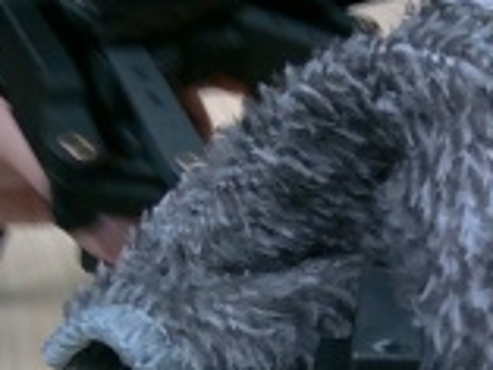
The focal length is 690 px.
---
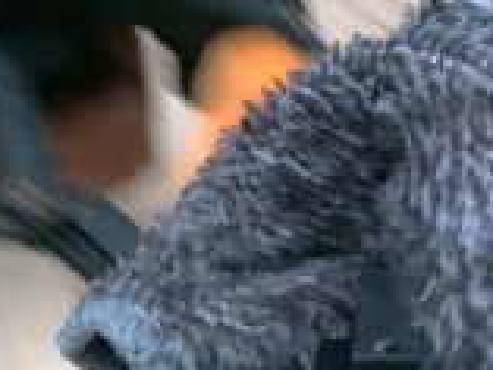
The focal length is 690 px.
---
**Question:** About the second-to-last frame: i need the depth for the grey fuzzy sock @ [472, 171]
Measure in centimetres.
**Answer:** 8

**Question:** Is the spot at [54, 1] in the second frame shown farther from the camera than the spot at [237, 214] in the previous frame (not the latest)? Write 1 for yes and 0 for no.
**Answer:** 1

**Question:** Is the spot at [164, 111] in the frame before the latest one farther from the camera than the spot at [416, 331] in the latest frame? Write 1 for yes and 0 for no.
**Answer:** 1

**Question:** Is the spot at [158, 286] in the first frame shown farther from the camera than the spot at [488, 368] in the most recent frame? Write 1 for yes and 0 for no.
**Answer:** 1

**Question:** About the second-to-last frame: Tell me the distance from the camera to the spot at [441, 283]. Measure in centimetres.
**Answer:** 8

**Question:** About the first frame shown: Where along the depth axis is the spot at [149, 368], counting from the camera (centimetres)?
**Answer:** 9

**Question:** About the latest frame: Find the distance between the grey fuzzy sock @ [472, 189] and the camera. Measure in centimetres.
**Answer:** 8

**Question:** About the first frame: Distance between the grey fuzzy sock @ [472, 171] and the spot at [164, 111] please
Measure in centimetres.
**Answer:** 10

